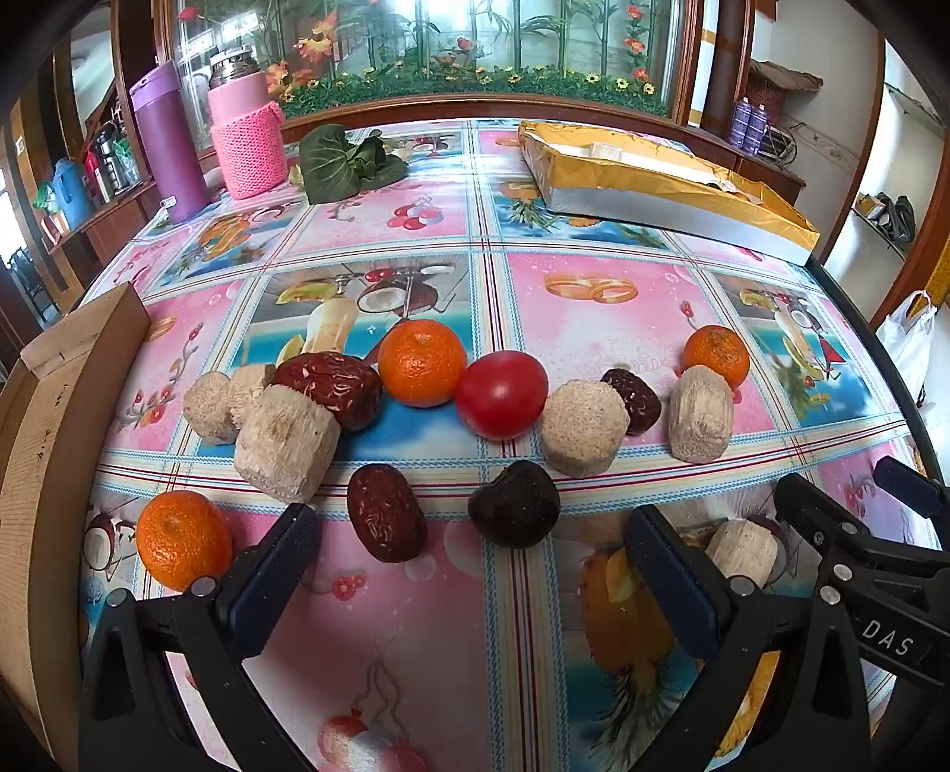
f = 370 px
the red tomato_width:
2.9 cm
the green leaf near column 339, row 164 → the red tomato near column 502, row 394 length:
28.1 cm
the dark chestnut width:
2.5 cm
